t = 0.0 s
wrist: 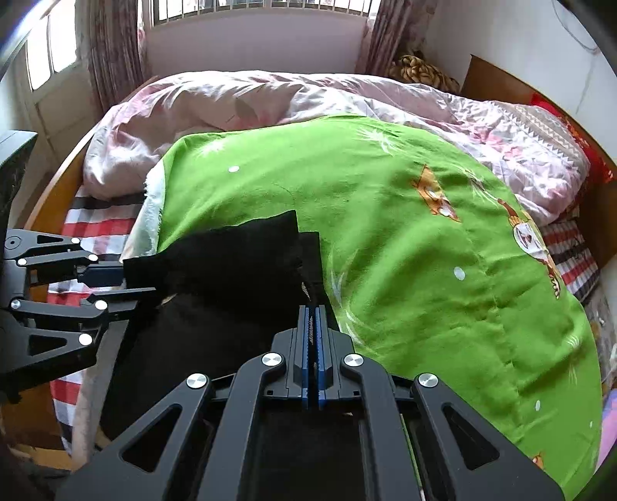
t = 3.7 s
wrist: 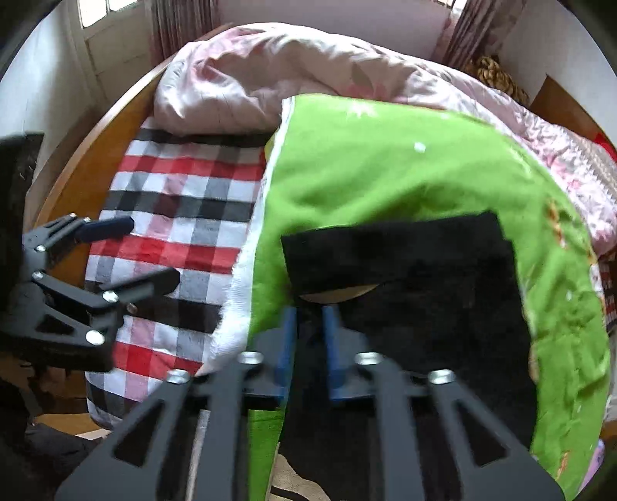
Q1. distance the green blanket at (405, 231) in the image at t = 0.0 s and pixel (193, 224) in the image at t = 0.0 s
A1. 15.0 centimeters

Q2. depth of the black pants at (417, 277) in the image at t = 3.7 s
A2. 10.9 centimeters

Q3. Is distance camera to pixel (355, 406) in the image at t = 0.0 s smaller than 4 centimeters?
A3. no

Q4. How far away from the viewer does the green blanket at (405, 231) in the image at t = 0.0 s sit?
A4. 15.0 centimeters

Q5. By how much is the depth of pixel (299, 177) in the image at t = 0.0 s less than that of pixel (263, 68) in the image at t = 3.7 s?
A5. 18.0 centimeters

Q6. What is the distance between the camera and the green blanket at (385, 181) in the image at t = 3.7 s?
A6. 15.4 centimeters

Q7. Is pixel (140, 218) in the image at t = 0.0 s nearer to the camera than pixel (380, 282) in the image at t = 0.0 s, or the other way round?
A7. pixel (380, 282) in the image at t = 0.0 s

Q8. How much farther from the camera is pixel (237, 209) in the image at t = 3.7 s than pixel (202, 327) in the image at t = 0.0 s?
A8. 21.6 centimeters

